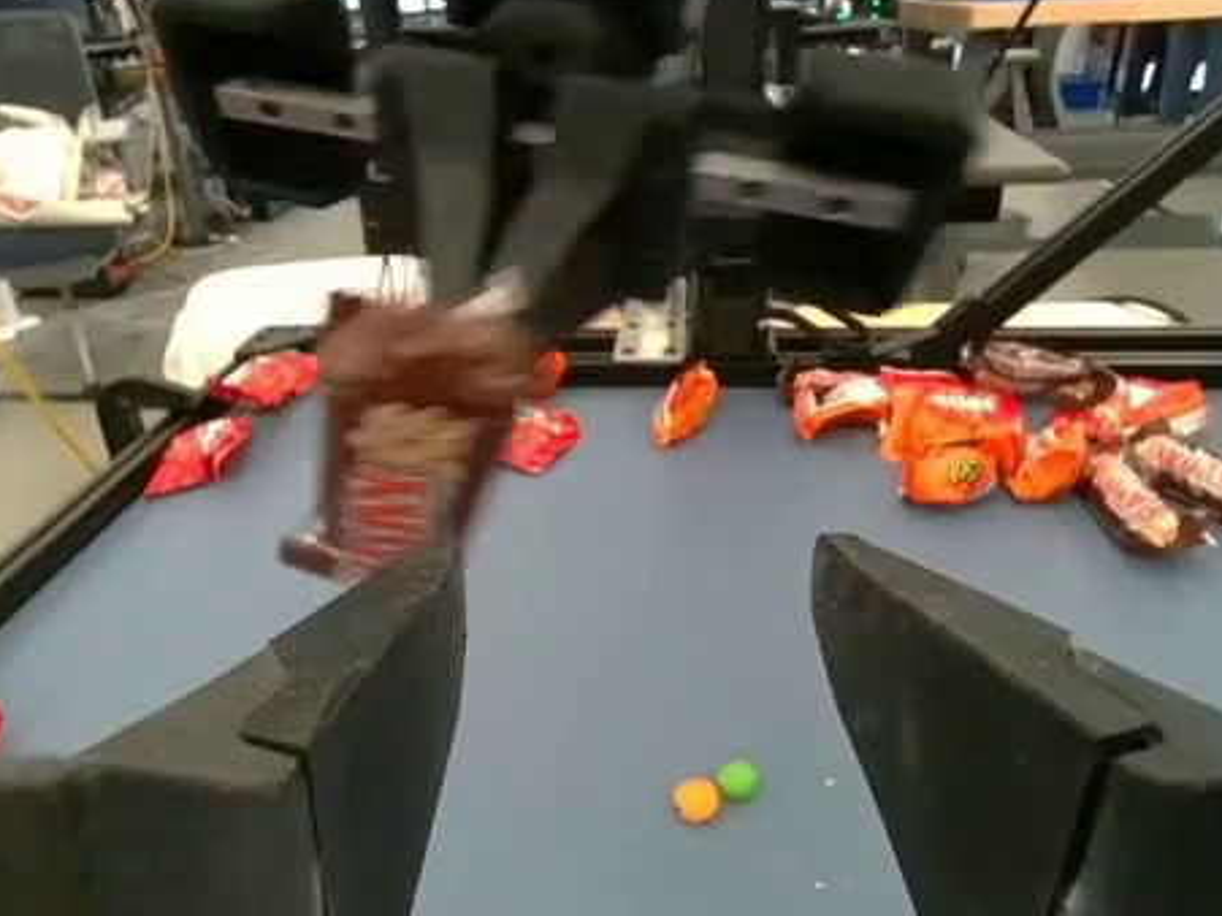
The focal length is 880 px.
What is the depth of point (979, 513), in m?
0.466
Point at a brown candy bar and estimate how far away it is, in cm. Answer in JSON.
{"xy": [1209, 481], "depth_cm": 44.8}
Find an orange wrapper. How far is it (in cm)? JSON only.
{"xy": [684, 410], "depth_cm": 56.3}
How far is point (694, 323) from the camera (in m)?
0.627
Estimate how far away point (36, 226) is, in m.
2.661
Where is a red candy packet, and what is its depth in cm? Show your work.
Pixel: (204, 451)
Edges: (149, 480), (251, 429)
Apparent span = sqrt((251 - 149)**2 + (480 - 429)**2) = 114 px
Real span ~ 6.8 cm
Depth = focal length * real span / apparent span = 880 * 6.8 / 114 = 52.5 cm
